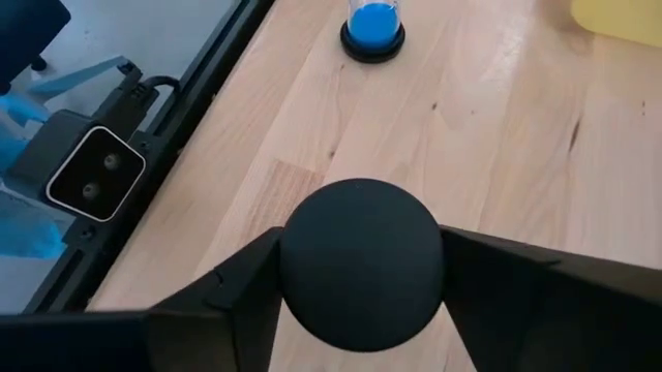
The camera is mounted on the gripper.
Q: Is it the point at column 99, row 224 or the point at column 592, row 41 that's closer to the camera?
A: The nearer one is the point at column 99, row 224.
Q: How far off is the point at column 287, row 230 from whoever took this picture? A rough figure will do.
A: 9 centimetres.
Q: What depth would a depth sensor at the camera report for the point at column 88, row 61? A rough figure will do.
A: Roughly 125 centimetres.
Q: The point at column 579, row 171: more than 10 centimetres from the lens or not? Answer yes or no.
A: Yes.
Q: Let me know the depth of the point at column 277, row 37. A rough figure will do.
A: Somewhere near 25 centimetres.
